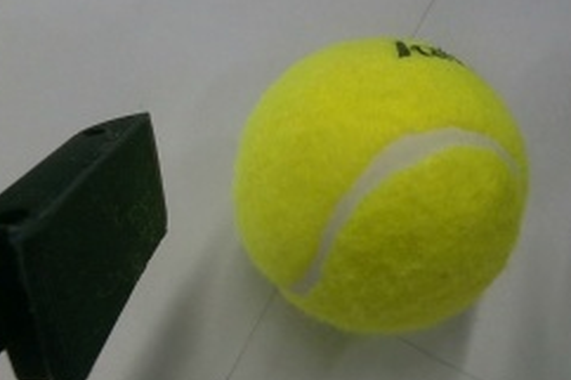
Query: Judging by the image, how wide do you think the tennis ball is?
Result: 6.0 centimeters
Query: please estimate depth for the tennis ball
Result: 9.0 centimeters
